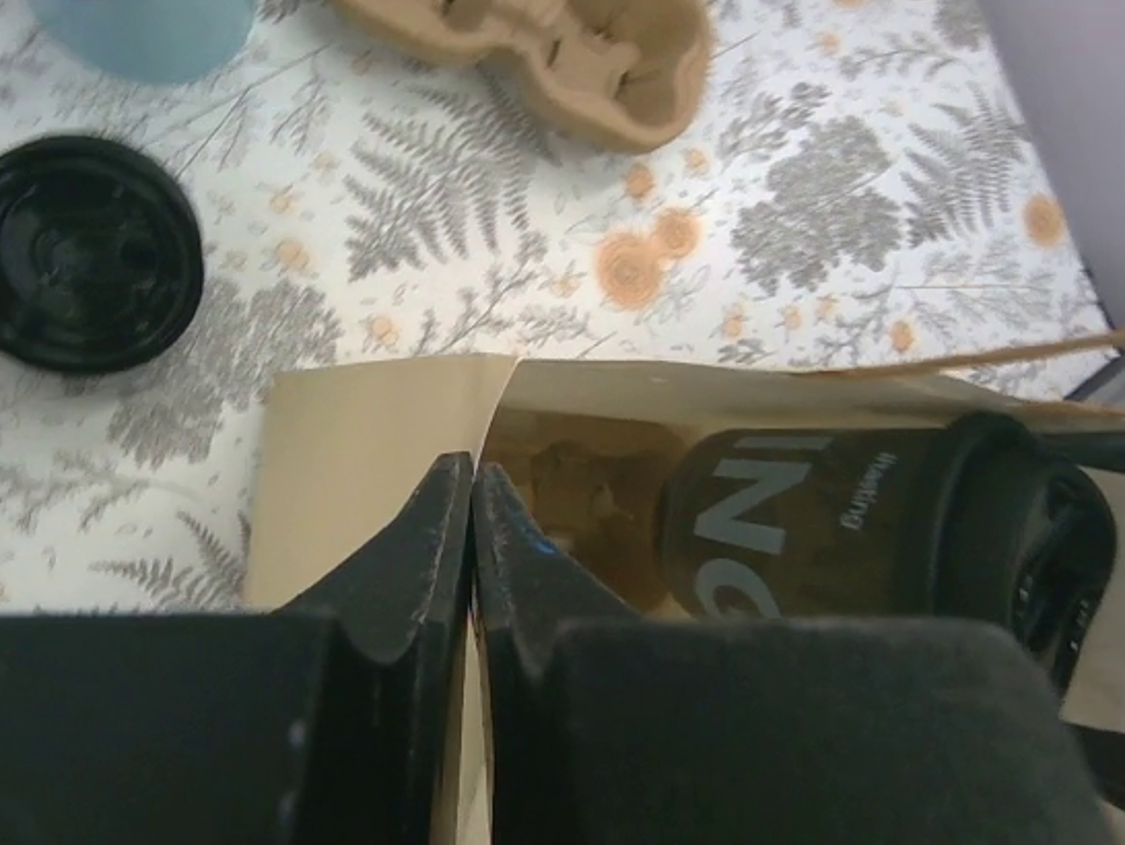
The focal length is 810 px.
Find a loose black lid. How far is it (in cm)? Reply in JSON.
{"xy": [73, 252], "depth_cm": 31.0}
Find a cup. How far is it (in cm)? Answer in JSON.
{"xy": [866, 526], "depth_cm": 20.2}
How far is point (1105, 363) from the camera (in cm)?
62.2
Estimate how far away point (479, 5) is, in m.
0.402
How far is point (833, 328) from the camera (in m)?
0.527
